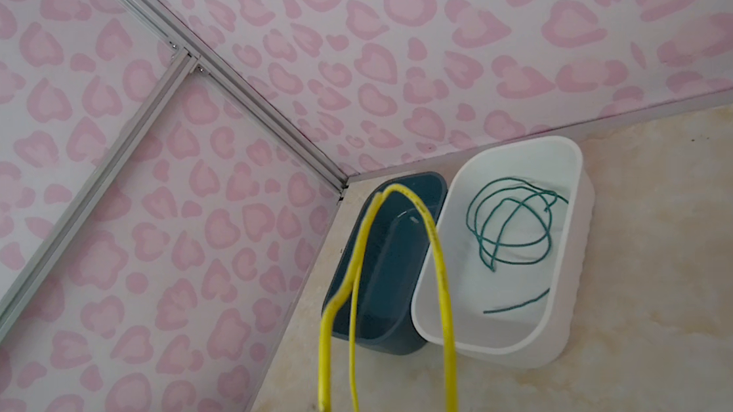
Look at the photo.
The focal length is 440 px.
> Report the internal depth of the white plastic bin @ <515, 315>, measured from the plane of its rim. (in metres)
0.062
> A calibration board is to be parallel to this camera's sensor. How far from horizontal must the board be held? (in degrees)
58
